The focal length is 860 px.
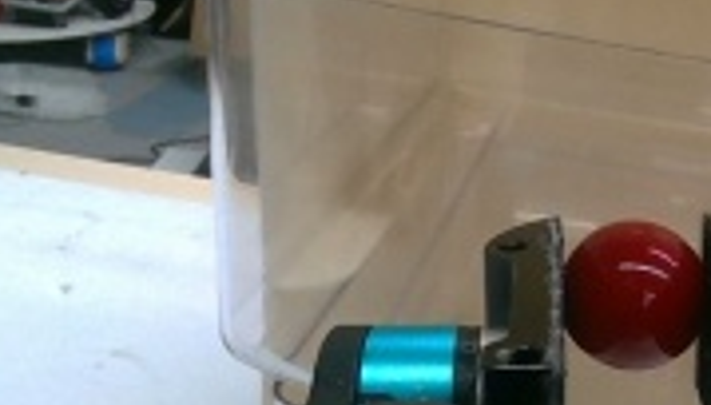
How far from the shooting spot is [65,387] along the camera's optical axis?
304 mm

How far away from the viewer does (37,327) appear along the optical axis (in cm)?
33.6

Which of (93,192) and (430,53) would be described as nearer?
(430,53)

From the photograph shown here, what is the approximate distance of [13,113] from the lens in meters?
2.593

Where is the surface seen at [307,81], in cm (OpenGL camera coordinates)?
(-0.5, 1.5, -11.2)

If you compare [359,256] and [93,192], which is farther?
[93,192]

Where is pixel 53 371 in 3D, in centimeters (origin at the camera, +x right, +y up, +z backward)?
(-9.8, -5.7, -31.2)

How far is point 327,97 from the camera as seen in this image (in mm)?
112

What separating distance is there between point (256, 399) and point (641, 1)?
0.590 ft

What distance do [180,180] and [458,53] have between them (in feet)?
1.254

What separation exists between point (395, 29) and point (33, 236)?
0.335 metres

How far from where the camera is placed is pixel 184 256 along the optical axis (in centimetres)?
39.3

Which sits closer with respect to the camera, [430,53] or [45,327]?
[430,53]

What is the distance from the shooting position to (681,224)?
10.4cm

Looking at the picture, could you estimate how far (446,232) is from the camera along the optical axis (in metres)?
0.119

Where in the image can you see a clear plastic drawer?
[359,144]

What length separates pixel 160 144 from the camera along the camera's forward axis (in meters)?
2.432
